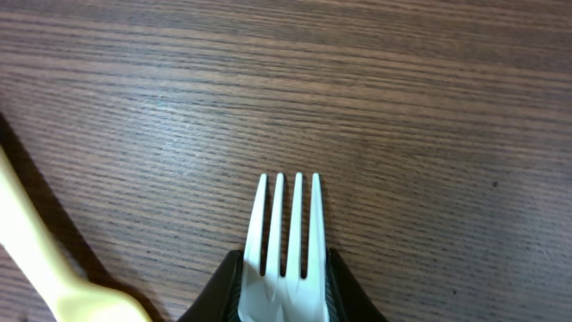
What's the spatial distance between the cream utensil at column 36, row 259 and the white plastic fork at column 284, row 302?
around 8.2 cm
Find out if the white plastic fork at column 284, row 302 is farther than 4 cm from the camera
yes
How far is pixel column 64, row 156 to pixel column 500, row 308?
around 16.2 cm
